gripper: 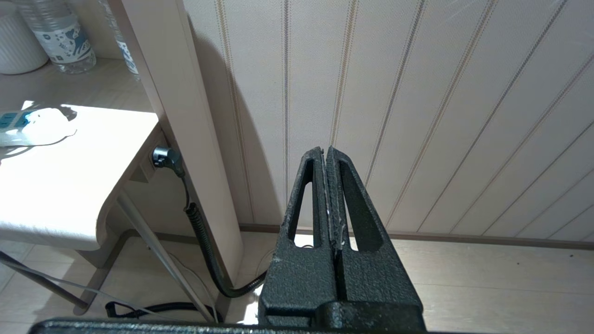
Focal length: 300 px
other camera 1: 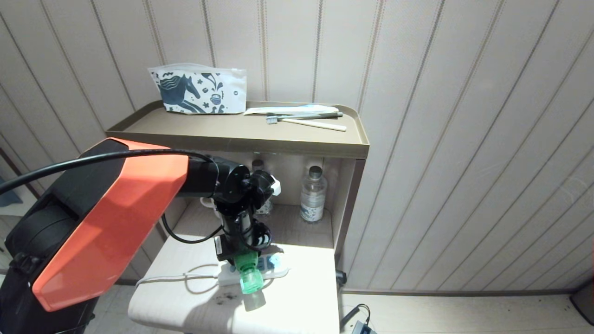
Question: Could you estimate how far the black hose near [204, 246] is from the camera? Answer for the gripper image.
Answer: That's 680 mm.

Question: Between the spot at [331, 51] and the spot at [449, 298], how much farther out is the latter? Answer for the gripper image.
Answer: Roughly 391 mm.

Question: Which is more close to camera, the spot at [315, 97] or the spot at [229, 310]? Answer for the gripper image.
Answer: The spot at [315, 97], it seems.

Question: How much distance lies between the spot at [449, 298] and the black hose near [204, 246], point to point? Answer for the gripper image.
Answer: Straight line: 823 mm.

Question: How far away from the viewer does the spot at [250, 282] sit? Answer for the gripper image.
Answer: Around 1014 mm.

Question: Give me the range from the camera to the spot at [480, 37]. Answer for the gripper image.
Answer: Roughly 556 mm from the viewpoint.

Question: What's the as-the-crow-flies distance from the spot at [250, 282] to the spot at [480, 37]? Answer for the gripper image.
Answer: About 930 mm, straight-line.

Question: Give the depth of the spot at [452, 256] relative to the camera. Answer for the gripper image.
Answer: That's 1090 mm.

